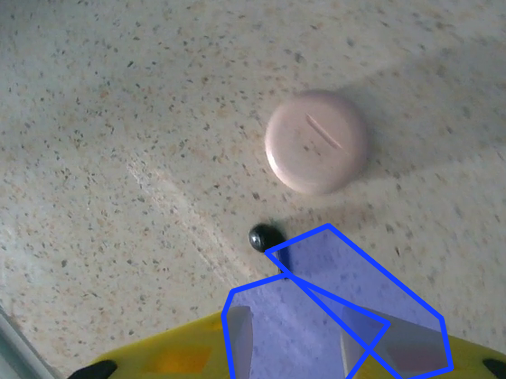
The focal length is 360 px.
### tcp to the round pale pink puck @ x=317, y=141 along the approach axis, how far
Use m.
0.085 meters

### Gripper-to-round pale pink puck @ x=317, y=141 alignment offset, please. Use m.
right by 0.010 meters, up by 0.022 meters

